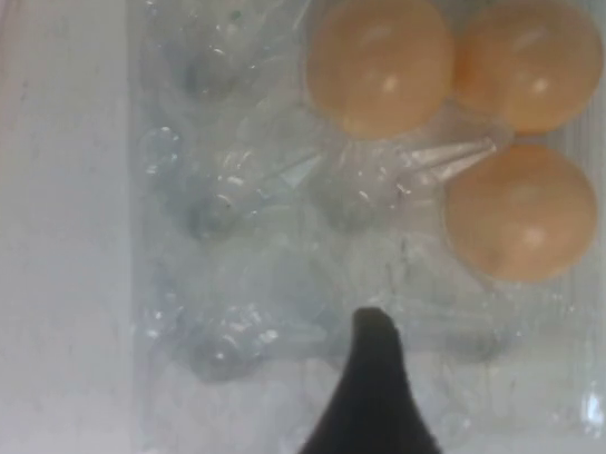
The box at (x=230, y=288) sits 25 cm from the camera.
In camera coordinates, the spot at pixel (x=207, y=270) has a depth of 24 cm.
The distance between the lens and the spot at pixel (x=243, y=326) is 25 cm.
